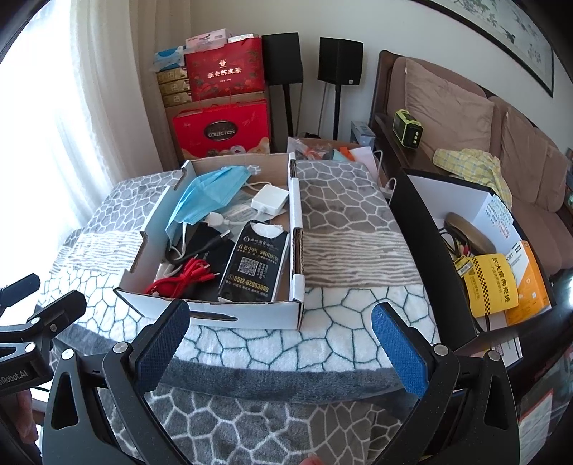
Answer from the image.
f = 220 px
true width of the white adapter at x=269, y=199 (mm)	44
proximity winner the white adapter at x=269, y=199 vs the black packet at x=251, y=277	black packet
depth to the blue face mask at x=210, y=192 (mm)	283
